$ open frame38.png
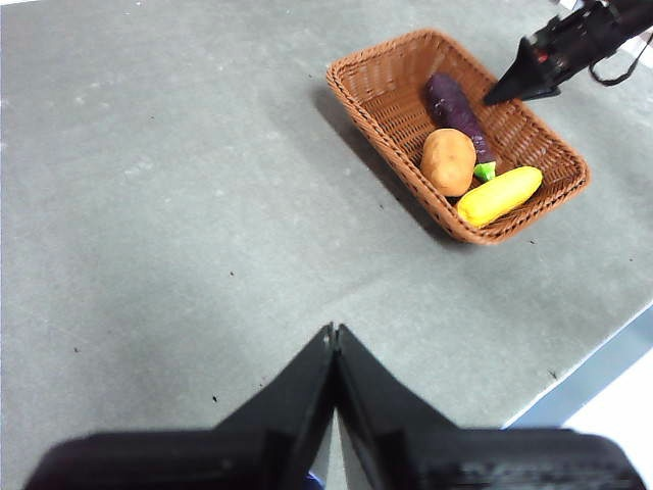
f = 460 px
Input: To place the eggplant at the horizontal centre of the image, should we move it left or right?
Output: left
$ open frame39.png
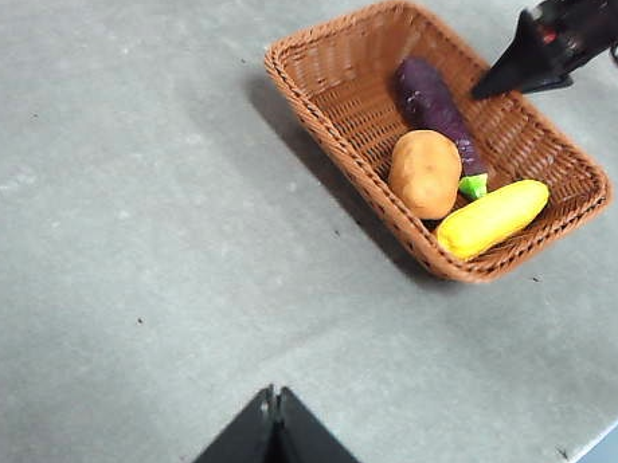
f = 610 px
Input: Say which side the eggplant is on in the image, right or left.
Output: right
